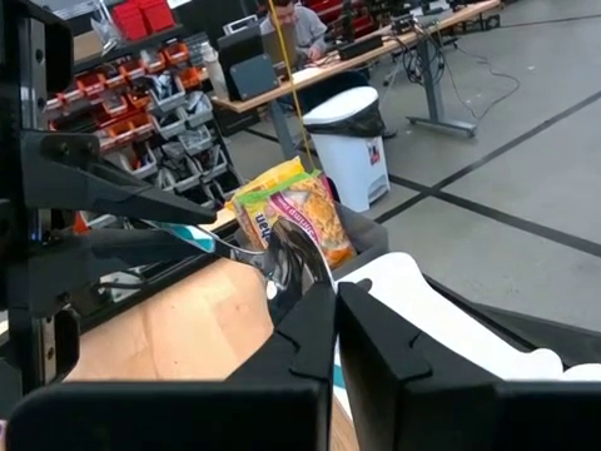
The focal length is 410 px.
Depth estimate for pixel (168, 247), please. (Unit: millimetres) Maybe 192mm.
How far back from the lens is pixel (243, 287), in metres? Around 0.589m.
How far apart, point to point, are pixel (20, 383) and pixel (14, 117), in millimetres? Roughly 115mm in a straight line.
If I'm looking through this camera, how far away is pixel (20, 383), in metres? Depth: 0.174m.
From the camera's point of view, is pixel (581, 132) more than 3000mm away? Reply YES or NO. NO
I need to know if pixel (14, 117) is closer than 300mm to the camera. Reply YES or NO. YES
